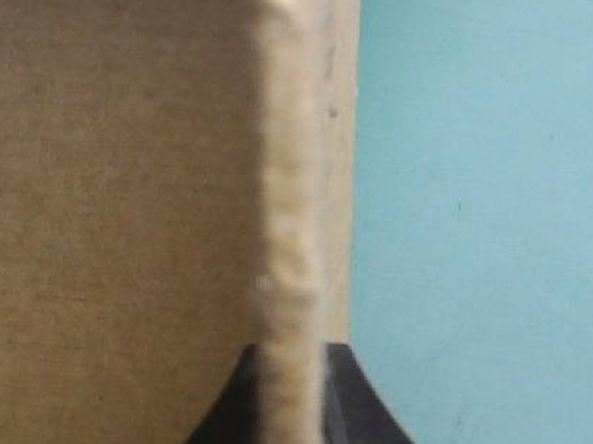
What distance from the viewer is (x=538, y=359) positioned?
0.451 meters

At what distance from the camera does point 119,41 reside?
0.490 feet

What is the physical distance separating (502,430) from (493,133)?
21.3cm

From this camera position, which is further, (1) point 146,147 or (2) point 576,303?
(2) point 576,303

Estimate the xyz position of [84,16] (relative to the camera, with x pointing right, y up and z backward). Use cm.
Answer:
(-4.5, 4.4, -14.9)

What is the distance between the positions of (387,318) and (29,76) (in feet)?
1.151

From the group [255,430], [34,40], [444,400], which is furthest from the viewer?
[444,400]

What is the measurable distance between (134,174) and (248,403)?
0.073 meters

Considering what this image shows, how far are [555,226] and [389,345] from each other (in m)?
0.142

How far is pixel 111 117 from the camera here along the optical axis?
152mm

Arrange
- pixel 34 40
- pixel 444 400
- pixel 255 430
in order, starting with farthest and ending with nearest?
1. pixel 444 400
2. pixel 34 40
3. pixel 255 430

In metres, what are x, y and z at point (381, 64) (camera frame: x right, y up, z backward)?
(0.067, 0.125, -0.555)

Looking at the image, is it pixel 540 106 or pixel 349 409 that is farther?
pixel 540 106

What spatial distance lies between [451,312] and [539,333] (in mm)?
56

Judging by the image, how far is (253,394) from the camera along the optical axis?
0.326 feet

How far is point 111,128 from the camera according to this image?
15.2cm

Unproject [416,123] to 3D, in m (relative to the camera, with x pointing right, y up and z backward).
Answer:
(0.091, 0.075, -0.531)

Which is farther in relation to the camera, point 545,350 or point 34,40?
point 545,350

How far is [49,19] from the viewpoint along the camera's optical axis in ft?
0.491

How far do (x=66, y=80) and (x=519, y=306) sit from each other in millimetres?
380

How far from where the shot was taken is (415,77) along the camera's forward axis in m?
0.548

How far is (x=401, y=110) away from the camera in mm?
536

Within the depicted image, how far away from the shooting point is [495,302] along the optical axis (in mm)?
468
